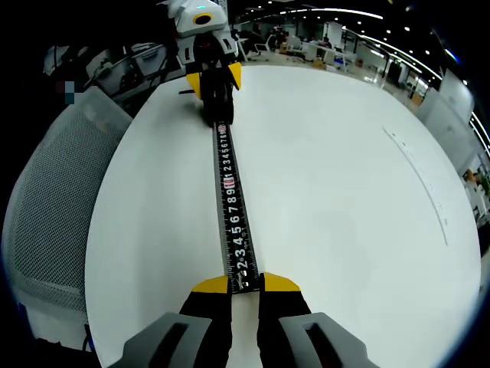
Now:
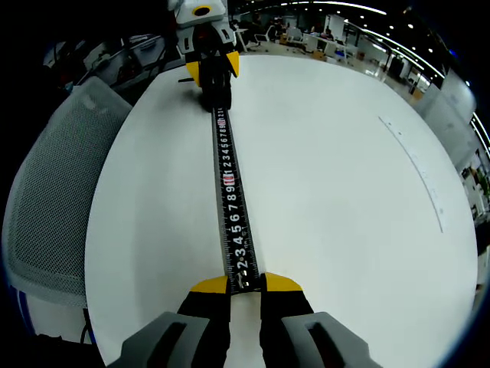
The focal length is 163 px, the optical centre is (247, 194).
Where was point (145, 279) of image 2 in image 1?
[148, 297]
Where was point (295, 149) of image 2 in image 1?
[299, 163]
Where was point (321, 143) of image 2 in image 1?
[325, 156]
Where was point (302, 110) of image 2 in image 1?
[304, 121]
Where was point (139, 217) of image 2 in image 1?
[141, 234]
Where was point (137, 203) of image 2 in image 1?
[138, 219]
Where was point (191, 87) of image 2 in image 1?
[192, 100]
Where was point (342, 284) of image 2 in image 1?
[348, 298]
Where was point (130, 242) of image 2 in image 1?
[132, 259]
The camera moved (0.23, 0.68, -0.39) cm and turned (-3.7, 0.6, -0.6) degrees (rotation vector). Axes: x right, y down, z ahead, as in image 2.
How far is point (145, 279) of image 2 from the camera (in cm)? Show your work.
In image 1: (148, 297)
Lens distortion: too large to triangulate
Estimated depth ≈ 11.8 cm
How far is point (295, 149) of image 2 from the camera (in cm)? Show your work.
In image 1: (299, 163)
Lens distortion: small
With the camera's turn undone = (299, 163) rotated by (3.7, -0.6, 0.6) degrees = (298, 153)
Disparity in y = 153 − 149 = 4 px, too small to triangulate
Estimated depth ≈ 19.0 cm
